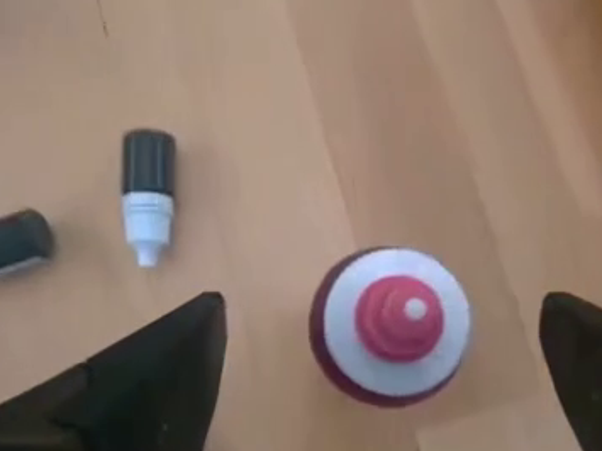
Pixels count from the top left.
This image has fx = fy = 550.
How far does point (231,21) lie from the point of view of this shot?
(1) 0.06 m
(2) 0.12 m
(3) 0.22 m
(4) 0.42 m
3
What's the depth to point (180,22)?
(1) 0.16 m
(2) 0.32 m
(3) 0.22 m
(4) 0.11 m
3
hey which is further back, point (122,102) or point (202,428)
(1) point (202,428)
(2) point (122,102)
2
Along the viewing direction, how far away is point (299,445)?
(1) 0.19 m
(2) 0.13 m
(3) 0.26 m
1
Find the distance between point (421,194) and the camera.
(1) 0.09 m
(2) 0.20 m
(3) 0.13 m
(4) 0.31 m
2
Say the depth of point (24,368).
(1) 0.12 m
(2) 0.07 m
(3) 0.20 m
3
